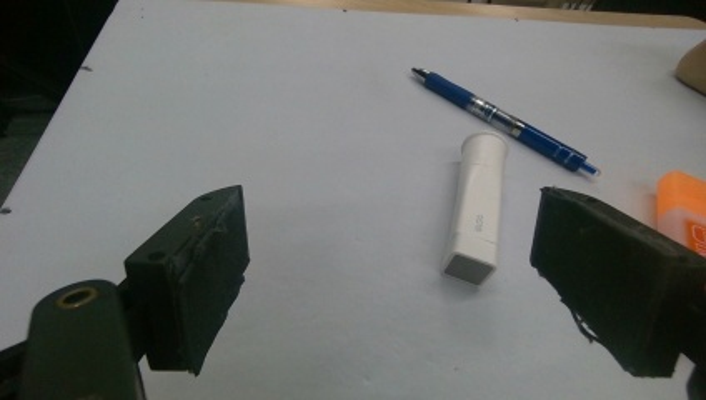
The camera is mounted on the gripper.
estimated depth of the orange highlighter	0.20 m.
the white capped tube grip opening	0.02 m.
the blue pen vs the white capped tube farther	The blue pen.
